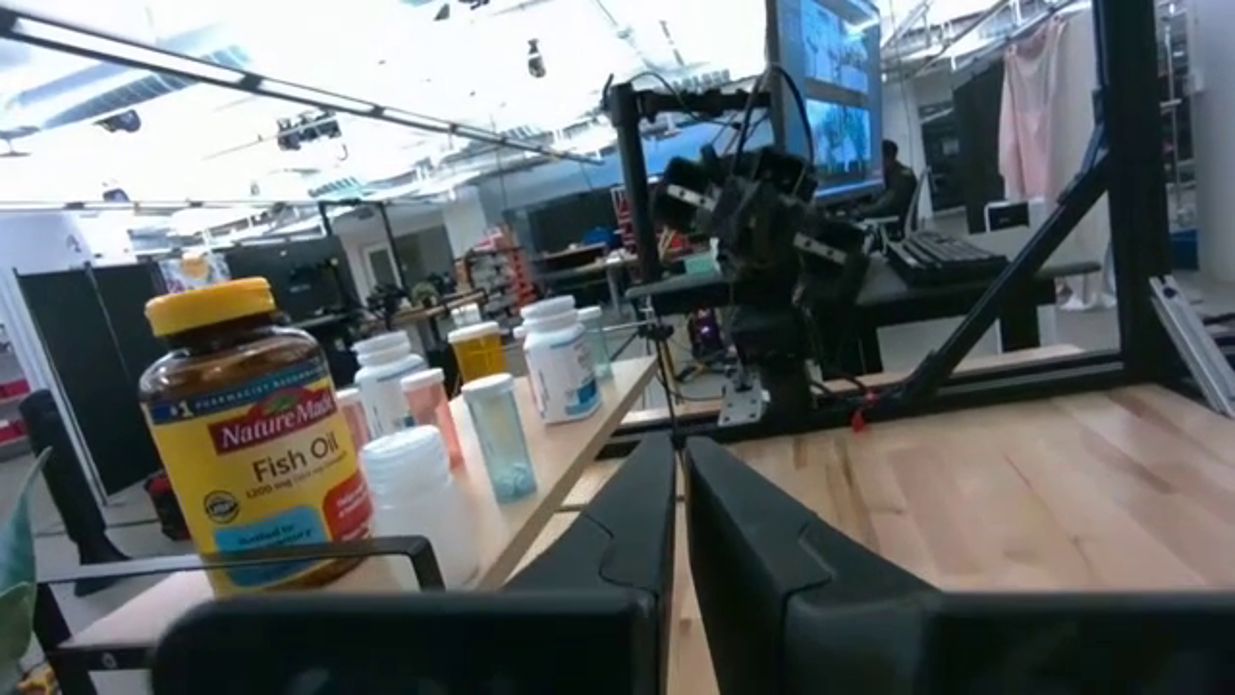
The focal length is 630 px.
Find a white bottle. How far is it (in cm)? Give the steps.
Pixel: (554, 350)
Opposite edges: (545, 302), (571, 419)
Span in the image = √((571 - 545)² + (419 - 302)²) = 120 px
Physical span ≈ 8.1 cm
Distance = focal length × physical span / span in the image = 630 × 8.1 / 120 = 42.5 cm
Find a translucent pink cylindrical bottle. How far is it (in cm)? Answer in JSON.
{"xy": [421, 385], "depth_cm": 37.9}
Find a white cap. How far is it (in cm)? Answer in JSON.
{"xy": [487, 329], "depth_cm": 54.7}
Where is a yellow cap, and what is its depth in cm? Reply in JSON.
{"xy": [220, 302], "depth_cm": 25.5}
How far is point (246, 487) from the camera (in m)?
0.252
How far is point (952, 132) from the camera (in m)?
4.622
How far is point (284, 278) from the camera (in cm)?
392.1
